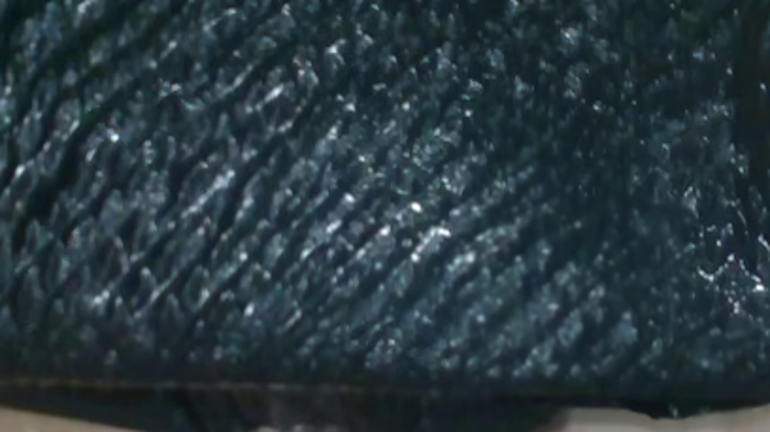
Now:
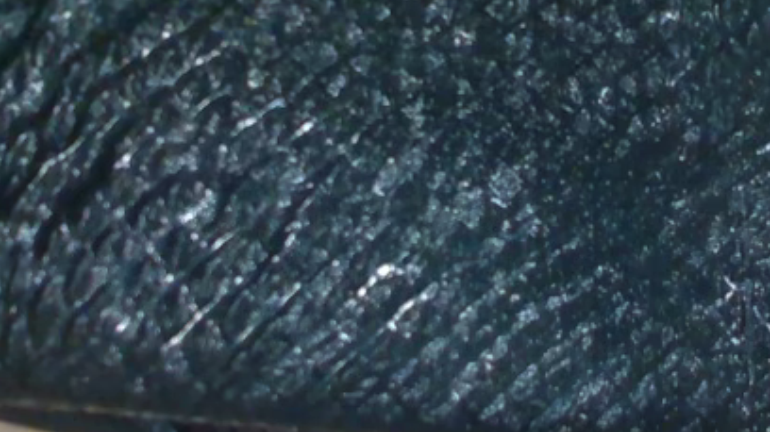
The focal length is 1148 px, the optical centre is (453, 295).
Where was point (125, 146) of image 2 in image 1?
[87, 146]
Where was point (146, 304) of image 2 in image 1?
[112, 284]
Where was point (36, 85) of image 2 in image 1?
[8, 101]
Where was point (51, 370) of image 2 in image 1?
[36, 350]
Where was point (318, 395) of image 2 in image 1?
[271, 353]
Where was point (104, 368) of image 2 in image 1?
[81, 344]
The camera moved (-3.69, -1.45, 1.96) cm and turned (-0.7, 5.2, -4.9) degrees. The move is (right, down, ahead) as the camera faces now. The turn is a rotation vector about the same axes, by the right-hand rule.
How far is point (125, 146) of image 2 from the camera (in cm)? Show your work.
In image 1: (87, 146)
Lens distortion: small
Without the rotation = (87, 146) rotated by (0.7, -5.2, 4.9) degrees = (-17, 90)
Disparity in x = -17 − 125 = -142 px
Pixels from centre = -17 − 453 = -470 px
Depth = (focal length × move right − pixels from centre × move ahead) ÷ disparity = (1148 × (-3.69) − (-470) × 1.96) ÷ (-142) = (-4236.12 − (-921.2)) ÷ (-142) = -3314.92 ÷ (-142) = 23.3 cm
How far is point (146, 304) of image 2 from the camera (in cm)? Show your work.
In image 1: (112, 284)
Lens distortion: small
Without the rotation = (112, 284) rotated by (0.7, -5.2, 4.9) degrees = (-2, 235)
Disparity in x = -2 − 146 = -148 px
Pixels from centre = -2 − 453 = -455 px
Depth = (focal length × move right − pixels from centre × move ahead) ÷ disparity = (1148 × (-3.69) − (-455) × 1.96) ÷ (-148) = (-4236.12 − (-891.8)) ÷ (-148) = -3344.32 ÷ (-148) = 22.6 cm
